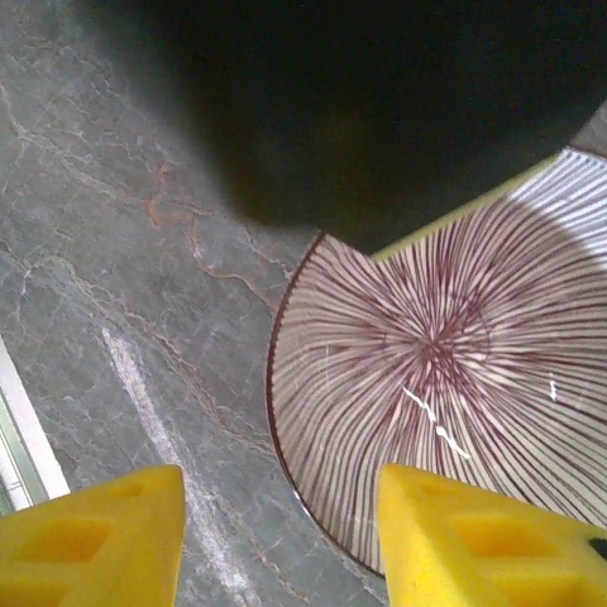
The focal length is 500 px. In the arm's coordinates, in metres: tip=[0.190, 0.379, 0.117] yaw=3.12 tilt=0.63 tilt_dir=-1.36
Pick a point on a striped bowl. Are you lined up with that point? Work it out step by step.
Striped bowl: at (500, 359)
Where the gripper would land if lowered vertically: (323, 431)
Gap right in the image ≈ 0.058 m
Gap up in the image ≈ 0.026 m
Image right, in the arm's axes = (cos(yaw), sin(yaw)) = (cos(3.12), sin(3.12)) = (-1.000, 0.022)
Image up, in the arm's axes = (-sin(yaw), cos(yaw)) = (-0.022, -1.000)
Move = gap right × image right + gap up × image up = 0.058 × (-1.000, 0.022) + 0.026 × (-0.022, -1.000) = (-0.059, -0.025) m
Target = tip + move = (0.190, 0.379) + (-0.059, -0.025) = (0.131, 0.354) m
Distance to move = √((-0.059)² + (-0.025)²) = 0.064 m
Lined up (within 0.02 m)? 0.064 ≥ 0.02, so no
